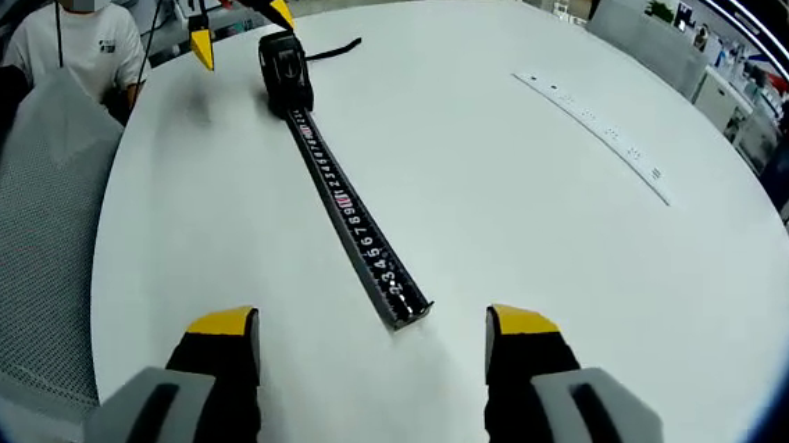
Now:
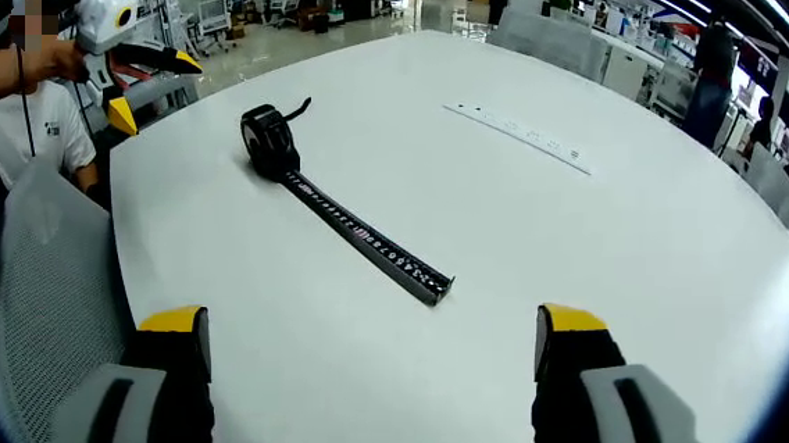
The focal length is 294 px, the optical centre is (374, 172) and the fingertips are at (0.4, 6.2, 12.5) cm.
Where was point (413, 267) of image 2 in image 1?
[387, 266]
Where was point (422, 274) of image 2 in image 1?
[395, 280]
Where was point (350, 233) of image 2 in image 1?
[329, 196]
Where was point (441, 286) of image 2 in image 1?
[414, 307]
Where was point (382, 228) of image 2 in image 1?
[372, 205]
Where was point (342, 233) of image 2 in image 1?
[322, 194]
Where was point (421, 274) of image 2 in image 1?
[393, 280]
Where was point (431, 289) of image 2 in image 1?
[396, 307]
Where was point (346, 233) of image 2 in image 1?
[325, 195]
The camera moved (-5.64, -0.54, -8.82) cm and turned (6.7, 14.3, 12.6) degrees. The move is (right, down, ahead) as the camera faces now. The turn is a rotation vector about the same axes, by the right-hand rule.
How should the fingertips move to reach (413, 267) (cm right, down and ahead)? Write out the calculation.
Match in image 1: (387, 266)
Lens distortion: small
Corrected for the turn = (387, 266) rotated by (-6.7, -14.3, -12.6) degrees = (338, 310)
Parallax in x = 338 − 413 = -75 px
Pixels from centre = 338 − 374 = -36 px
Depth = (focal length × move right − pixels from centre × move ahead) / parallax = (294 × (-5.64) − (-36) × (-8.82)) / (-75) = (-1658.16 − 317.52) / (-75) = -1975.68 / (-75) = 26.3 cm
Right of the camera ≈ 3.7 cm
Down from the camera ≈ 8.9 cm
From the fingertips = (right, down, depth) − fingertips = (3.7, 8.9, 26.3) − (0.4, 6.2, 12.5) = (3.3, 2.7, 13.8) cm
Would the fingertips close on that exact spot? no
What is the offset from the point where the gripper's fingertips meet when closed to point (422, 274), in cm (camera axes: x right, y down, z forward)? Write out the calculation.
Match in image 1: (395, 280)
Lens distortion: small
Corrected for the turn = (395, 280) rotated by (-6.7, -14.3, -12.6) degrees = (349, 322)
Parallax in x = 349 − 422 = -73 px
Pixels from centre = 349 − 374 = -25 px
Depth = (focal length × move right − pixels from centre × move ahead) / parallax = (294 × (-5.64) − (-25) × (-8.82)) / (-73) = (-1658.16 − 220.5) / (-73) = -1878.66 / (-73) = 25.7 cm
Right of the camera ≈ 4.5 cm
Down from the camera ≈ 9.5 cm
From the fingertips = (right, down, depth) − fingertips = (4.5, 9.5, 25.7) − (0.4, 6.2, 12.5) = (4.1, 3.3, 13.2) cm
Would the fingertips close on that exact spot? no
